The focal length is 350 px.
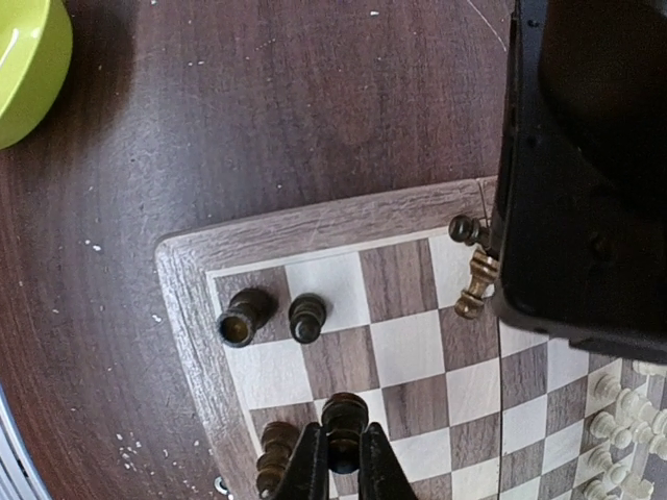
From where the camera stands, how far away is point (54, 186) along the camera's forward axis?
0.506 ft

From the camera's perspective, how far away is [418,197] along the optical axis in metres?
0.141

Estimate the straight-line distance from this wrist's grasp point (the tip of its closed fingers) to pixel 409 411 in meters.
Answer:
0.067

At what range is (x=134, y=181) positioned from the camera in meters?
0.158

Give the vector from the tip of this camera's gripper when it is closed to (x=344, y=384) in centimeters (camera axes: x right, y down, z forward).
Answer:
(0.1, 0.5, 5.3)

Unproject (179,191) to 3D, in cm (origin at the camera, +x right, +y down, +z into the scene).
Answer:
(-7.7, -2.7, 16.0)

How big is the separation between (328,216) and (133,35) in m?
0.154

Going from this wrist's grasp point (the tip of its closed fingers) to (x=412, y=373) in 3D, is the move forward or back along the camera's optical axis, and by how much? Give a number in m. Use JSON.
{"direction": "forward", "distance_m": 0.054}

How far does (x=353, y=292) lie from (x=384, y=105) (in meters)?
0.091

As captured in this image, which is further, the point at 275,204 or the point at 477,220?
the point at 275,204

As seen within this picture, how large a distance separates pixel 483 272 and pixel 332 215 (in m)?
0.066

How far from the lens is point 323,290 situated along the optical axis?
14.2cm

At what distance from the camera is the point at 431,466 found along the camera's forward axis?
0.494ft

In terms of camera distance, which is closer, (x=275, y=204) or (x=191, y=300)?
(x=191, y=300)

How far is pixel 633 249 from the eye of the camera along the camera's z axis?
0.044 m

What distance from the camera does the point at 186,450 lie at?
168mm

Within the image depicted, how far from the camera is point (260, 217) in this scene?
0.140 m

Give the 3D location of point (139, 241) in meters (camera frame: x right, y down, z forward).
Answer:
(-0.101, -0.003, 0.160)

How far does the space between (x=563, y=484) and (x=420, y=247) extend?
0.190 m

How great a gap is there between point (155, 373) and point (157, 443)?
4.8 centimetres

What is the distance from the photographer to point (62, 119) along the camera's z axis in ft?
0.498

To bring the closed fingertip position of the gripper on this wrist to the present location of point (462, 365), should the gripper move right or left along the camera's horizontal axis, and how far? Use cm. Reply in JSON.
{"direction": "right", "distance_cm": 5.4}

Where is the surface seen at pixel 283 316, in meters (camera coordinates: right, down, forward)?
(-0.022, 0.028, 0.142)

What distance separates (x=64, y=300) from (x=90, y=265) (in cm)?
3.1
